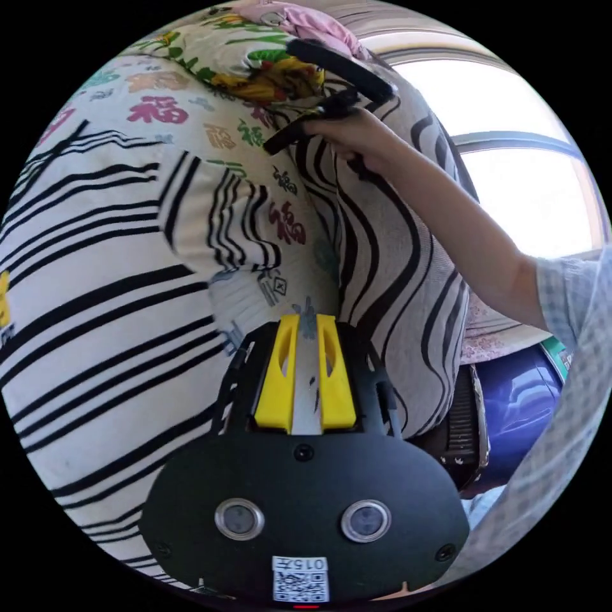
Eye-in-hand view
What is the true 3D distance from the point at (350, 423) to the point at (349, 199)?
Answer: approx 0.399 metres
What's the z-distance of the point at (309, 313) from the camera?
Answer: Depth: 0.452 metres.
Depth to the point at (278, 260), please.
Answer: Close to 0.386 metres.
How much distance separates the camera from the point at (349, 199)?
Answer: Around 0.332 metres.
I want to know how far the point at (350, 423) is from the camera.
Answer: Maybe 0.060 metres.
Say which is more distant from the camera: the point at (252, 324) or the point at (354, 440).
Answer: That would be the point at (252, 324).
